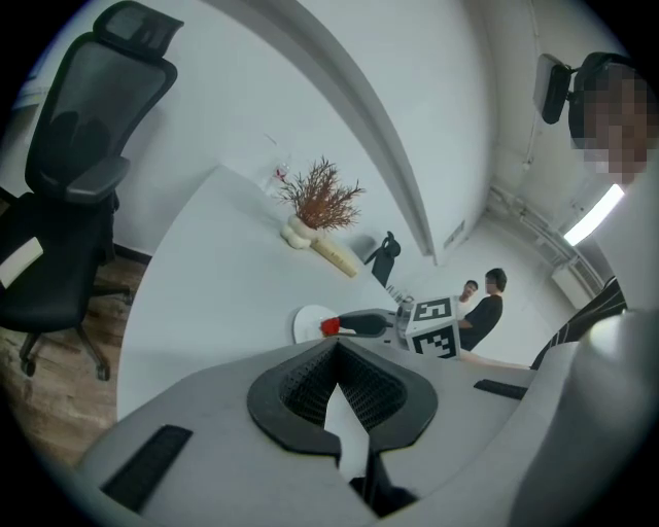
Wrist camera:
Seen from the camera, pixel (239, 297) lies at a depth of 0.201 metres.
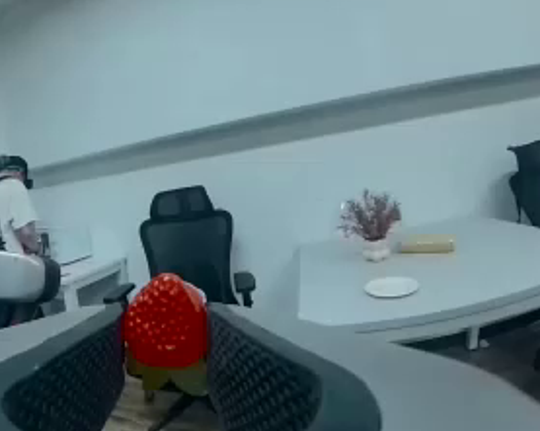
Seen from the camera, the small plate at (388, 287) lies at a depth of 0.912 metres.
